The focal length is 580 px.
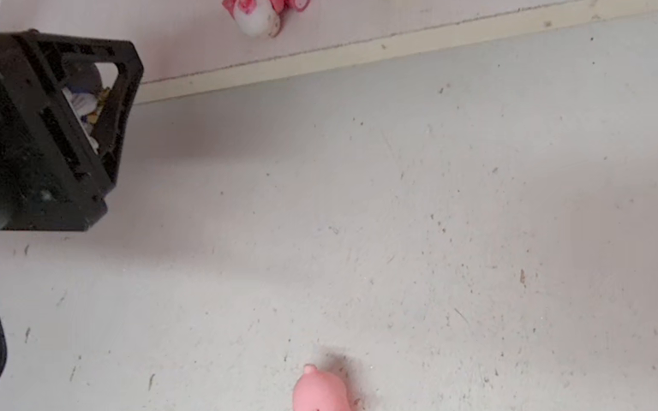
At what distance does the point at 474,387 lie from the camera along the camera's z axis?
29.2cm

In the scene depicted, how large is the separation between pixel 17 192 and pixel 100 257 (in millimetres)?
193

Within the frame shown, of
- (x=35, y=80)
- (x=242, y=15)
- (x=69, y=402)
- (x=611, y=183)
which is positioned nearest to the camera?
(x=35, y=80)

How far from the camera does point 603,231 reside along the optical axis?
0.291 m

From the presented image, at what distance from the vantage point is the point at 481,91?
1.171 ft

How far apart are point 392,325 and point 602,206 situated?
132 mm

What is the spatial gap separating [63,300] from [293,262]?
0.188 m

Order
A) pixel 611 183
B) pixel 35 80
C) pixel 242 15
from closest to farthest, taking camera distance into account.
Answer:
pixel 35 80 → pixel 611 183 → pixel 242 15

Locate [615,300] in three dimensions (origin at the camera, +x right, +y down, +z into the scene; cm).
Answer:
(14.8, 4.5, 27.4)

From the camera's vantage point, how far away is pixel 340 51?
0.332 meters

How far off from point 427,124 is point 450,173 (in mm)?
36

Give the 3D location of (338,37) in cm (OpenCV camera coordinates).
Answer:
(0.9, -8.1, 33.2)

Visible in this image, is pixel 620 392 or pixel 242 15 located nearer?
pixel 620 392

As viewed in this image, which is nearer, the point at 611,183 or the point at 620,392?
the point at 620,392

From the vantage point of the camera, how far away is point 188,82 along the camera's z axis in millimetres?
378

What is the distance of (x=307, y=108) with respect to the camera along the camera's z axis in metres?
0.413

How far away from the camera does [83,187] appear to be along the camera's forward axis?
0.854ft

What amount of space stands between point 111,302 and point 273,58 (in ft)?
0.665

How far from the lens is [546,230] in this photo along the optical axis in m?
0.305

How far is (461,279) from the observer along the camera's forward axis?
0.318 metres

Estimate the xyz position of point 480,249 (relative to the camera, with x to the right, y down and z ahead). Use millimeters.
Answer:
(87, 24, 319)

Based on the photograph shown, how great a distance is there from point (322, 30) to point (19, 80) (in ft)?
0.502
